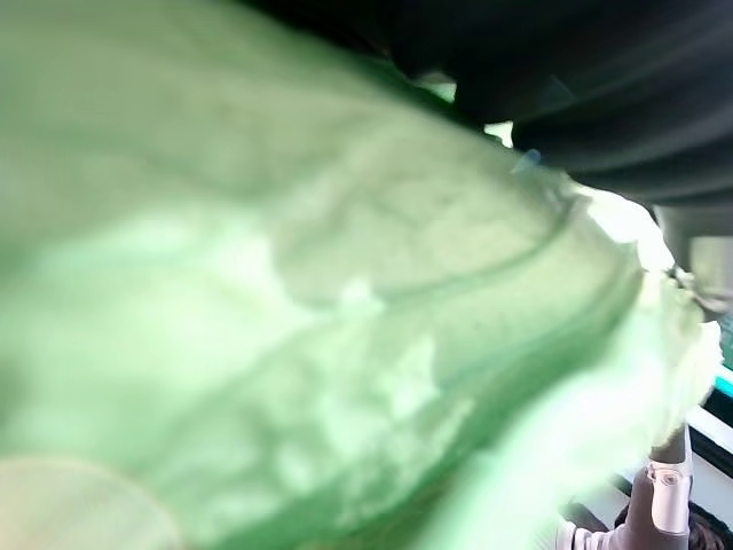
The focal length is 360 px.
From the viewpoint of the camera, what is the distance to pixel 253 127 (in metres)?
0.07

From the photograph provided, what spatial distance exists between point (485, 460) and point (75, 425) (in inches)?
2.61

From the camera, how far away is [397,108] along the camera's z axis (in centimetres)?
7.8

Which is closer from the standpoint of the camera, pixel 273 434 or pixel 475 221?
pixel 273 434

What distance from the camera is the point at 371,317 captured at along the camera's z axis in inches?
2.72

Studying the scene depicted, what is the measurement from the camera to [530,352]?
0.252 ft

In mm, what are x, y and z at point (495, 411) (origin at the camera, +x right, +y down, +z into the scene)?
(24, 23, 71)

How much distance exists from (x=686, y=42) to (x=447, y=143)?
0.151 feet

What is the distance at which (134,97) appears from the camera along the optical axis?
64mm

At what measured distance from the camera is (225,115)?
0.07 m

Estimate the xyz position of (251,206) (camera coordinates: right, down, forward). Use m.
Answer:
(-0.023, -0.017, 0.066)

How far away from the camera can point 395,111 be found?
78 mm

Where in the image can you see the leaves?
[288, 288]

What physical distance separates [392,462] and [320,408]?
0.054ft

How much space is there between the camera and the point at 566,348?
3.06 inches

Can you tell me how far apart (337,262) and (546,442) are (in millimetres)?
53
